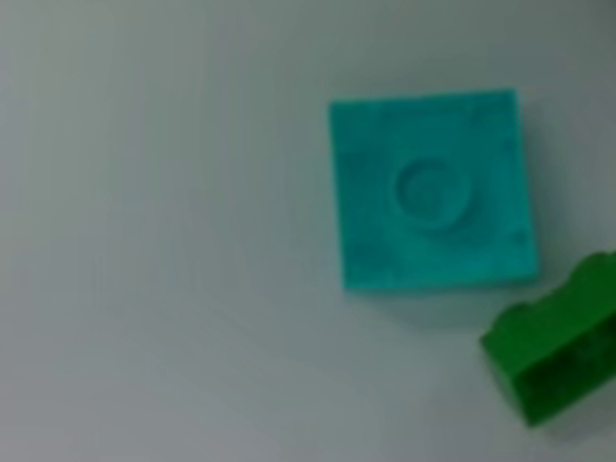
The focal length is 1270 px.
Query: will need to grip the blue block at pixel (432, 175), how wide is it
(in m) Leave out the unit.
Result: 0.03
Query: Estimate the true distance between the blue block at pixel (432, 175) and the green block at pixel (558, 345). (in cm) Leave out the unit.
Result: 3
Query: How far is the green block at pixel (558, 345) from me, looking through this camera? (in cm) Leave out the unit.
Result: 20
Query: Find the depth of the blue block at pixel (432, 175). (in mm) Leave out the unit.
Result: 213
